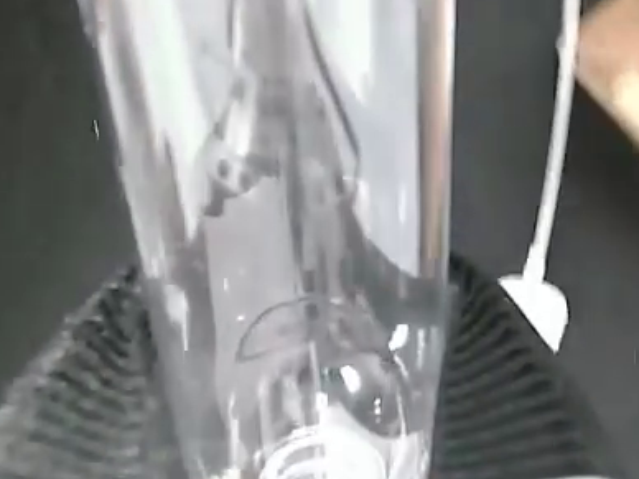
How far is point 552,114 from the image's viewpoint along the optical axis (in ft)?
0.723

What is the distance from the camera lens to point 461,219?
23.6cm

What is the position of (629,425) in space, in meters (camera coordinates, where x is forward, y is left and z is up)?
(0.270, -0.109, -0.065)

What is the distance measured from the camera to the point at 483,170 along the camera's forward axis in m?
0.229

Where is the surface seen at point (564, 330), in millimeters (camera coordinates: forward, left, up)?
(254, -82, -30)

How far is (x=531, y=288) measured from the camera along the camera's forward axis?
24.1 centimetres

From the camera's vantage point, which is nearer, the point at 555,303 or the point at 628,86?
the point at 628,86

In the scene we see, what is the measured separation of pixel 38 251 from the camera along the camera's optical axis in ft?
0.800

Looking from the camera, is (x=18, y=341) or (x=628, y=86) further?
(x=18, y=341)

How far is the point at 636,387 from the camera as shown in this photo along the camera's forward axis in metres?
0.264

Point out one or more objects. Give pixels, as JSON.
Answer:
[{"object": "clear bottle", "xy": [269, 97]}]

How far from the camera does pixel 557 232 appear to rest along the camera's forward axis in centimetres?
23.8

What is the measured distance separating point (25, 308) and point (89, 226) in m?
0.039

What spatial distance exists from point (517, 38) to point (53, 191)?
0.148 metres

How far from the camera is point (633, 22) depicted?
0.199m

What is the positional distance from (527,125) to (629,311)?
0.249 feet

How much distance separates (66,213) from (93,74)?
0.046 meters
